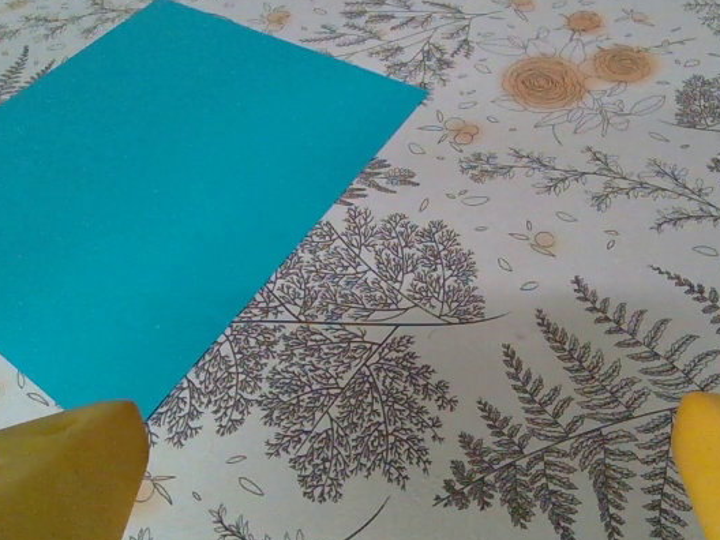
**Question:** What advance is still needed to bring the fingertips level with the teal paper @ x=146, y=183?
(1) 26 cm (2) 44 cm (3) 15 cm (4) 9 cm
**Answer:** 3

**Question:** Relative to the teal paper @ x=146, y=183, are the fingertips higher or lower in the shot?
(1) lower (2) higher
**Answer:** 1

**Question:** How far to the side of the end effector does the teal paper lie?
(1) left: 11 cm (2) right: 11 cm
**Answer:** 1

